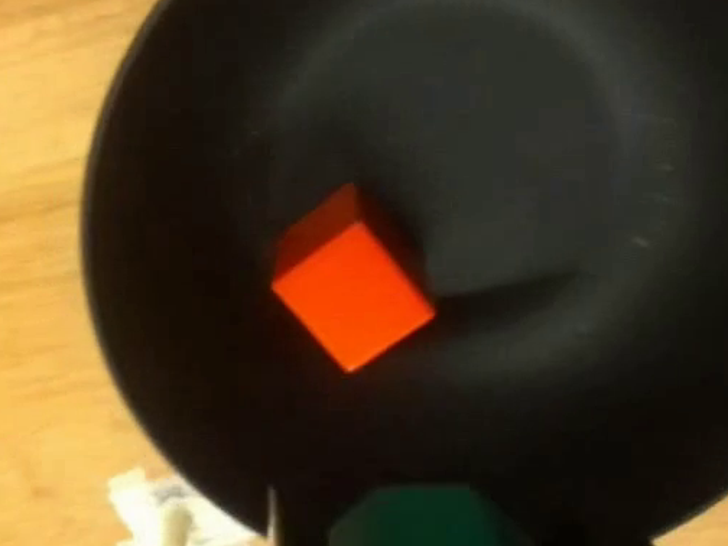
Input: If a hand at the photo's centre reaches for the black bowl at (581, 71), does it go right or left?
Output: right
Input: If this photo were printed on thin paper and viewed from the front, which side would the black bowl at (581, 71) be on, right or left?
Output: right
